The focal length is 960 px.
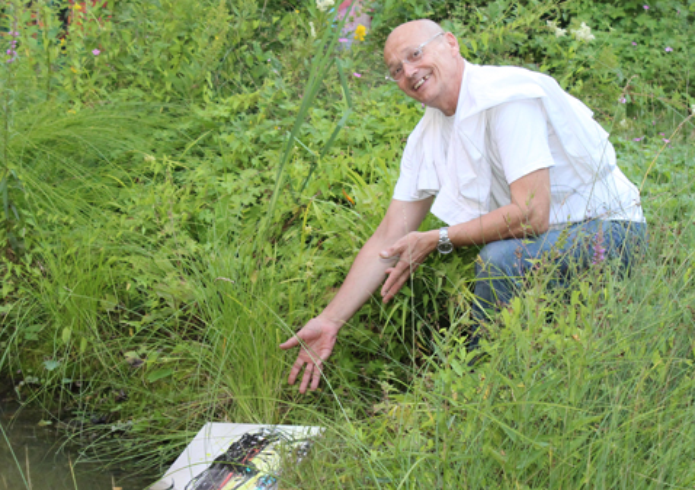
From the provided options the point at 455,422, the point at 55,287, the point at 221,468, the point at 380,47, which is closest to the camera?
the point at 455,422

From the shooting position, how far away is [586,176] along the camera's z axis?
3.10 metres

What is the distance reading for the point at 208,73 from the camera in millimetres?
4315

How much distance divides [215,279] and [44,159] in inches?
46.0

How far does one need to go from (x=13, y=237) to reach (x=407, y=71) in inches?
66.4

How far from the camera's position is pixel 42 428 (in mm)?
3303

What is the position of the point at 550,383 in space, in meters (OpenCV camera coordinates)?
(0.43, 0.29, 2.04)

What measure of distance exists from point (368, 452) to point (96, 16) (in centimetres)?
351

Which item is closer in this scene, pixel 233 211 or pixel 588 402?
pixel 588 402

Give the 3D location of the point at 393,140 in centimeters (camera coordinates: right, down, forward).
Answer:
(19, -43, 401)

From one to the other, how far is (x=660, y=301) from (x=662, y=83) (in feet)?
11.9

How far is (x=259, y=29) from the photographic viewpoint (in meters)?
5.13

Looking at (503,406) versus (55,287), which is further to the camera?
(55,287)

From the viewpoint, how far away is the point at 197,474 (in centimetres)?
279

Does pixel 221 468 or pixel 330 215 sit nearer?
pixel 221 468

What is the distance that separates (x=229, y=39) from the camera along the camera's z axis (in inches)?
182

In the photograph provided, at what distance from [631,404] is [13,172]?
256 cm

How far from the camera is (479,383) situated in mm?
2251

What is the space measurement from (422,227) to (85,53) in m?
2.21

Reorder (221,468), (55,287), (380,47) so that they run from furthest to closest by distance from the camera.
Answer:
(380,47) → (55,287) → (221,468)

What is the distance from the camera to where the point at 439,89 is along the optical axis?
9.95ft

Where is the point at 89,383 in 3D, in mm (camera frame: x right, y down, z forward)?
(-921, 492, 3390)

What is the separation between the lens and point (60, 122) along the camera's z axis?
3.94 meters
